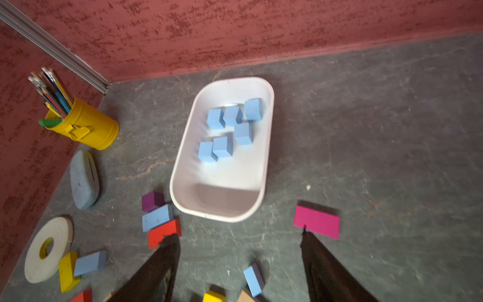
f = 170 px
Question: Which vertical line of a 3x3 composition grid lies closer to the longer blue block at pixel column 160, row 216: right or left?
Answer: Left.

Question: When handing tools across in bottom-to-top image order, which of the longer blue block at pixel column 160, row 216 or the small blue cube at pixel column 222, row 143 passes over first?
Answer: The longer blue block.

